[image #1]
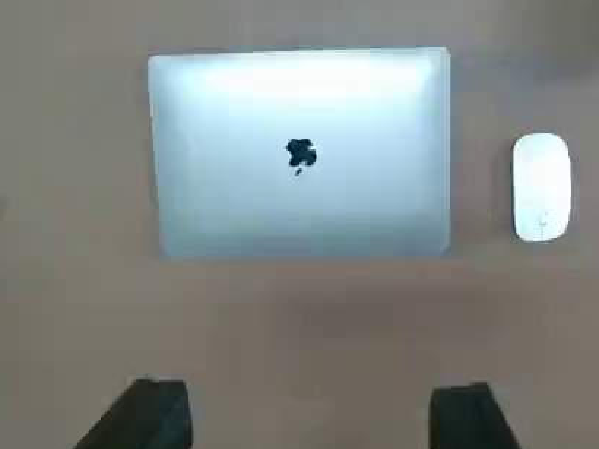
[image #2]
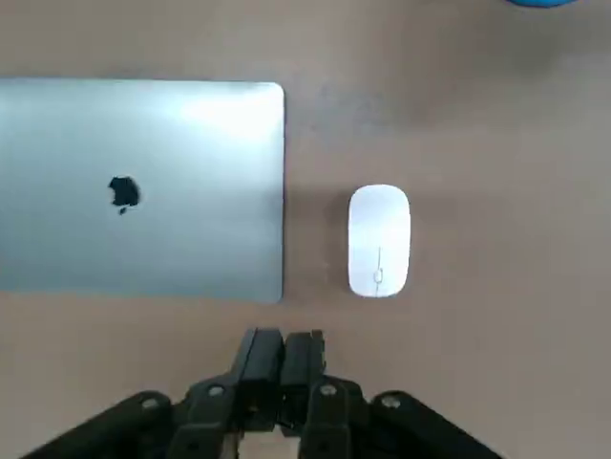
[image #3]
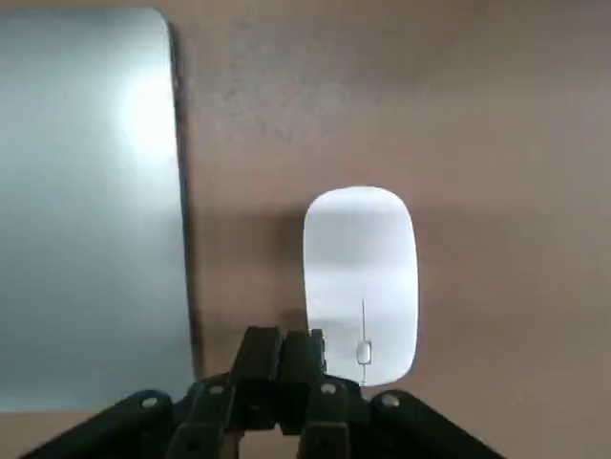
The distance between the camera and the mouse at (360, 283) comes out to 19.4 centimeters.
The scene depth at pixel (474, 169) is 20.1 centimeters.
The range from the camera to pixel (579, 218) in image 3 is 20.5 centimeters.
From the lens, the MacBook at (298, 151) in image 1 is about 58.4 centimeters away.
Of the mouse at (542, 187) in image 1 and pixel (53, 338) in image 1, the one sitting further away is pixel (53, 338) in image 1.
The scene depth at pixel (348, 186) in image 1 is 58.6 centimeters.
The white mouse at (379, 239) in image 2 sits 35.4 centimeters from the camera.
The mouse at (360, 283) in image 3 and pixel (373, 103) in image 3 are 9.5 centimeters apart.
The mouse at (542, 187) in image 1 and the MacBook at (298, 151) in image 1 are 25.3 centimeters apart.
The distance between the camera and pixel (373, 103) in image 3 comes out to 19.5 centimeters.
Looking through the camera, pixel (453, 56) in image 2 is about 32.8 centimeters away.
